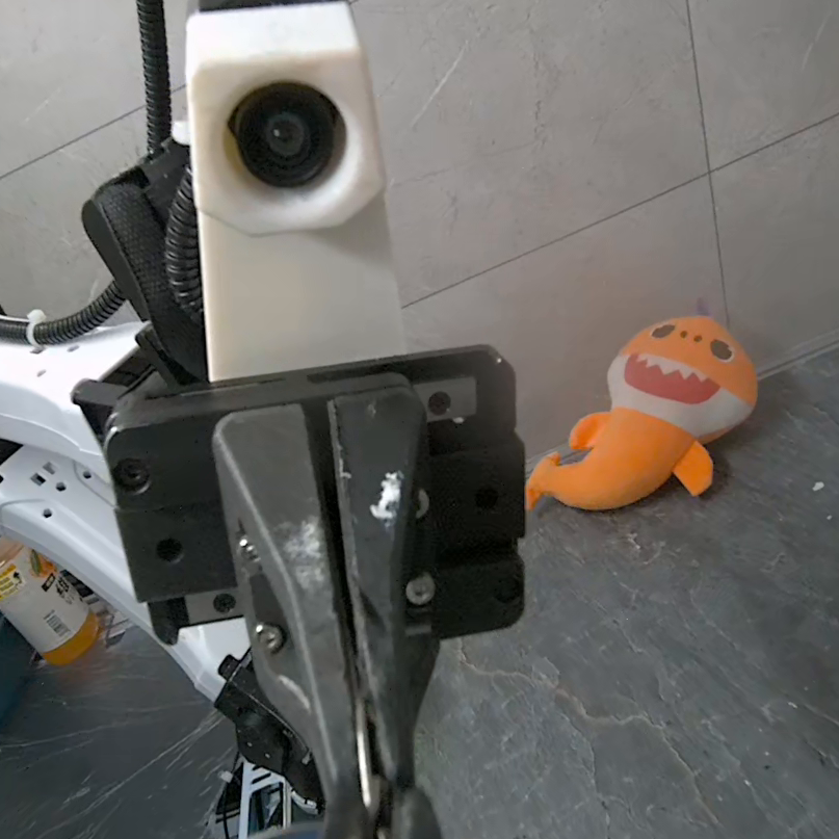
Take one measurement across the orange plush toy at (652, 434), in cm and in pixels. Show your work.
Actual span ~ 18.5 cm
Edge pixels: (599, 508), (727, 331)
Apparent span = sqrt((727 - 599)**2 + (508 - 331)**2) = 218 px
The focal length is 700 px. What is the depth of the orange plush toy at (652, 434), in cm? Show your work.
Distance from the camera = focal length * actual span / apparent span = 700 * 18.5 / 218 = 59.4 cm
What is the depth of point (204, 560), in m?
0.176
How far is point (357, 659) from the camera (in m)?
0.114
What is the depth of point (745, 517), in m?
0.573
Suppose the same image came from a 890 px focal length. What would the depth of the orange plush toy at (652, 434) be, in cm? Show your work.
Distance from the camera = focal length * actual span / apparent span = 890 * 18.5 / 218 = 75.5 cm
